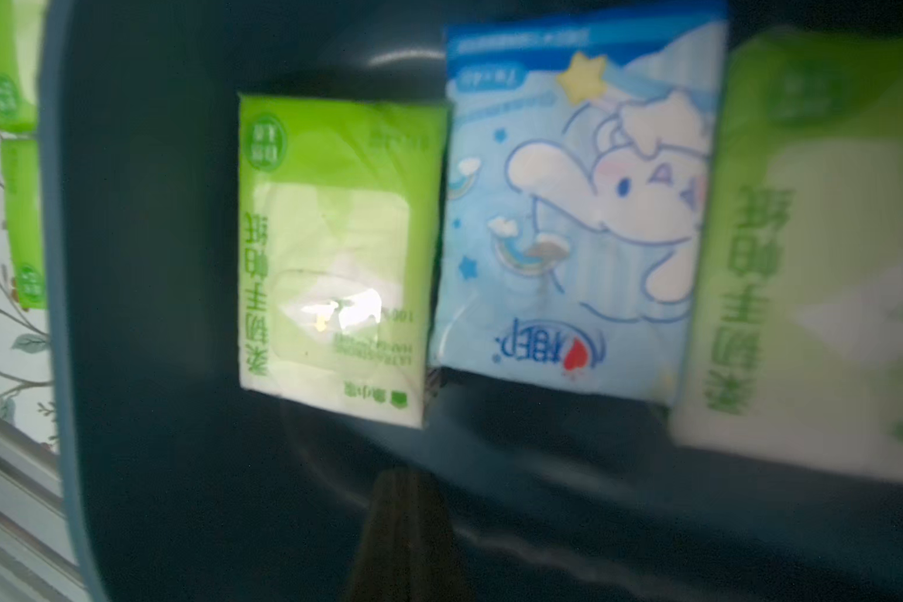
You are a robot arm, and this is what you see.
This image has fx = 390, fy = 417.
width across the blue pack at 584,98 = 1.9 inches
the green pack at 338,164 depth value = 3.4 inches
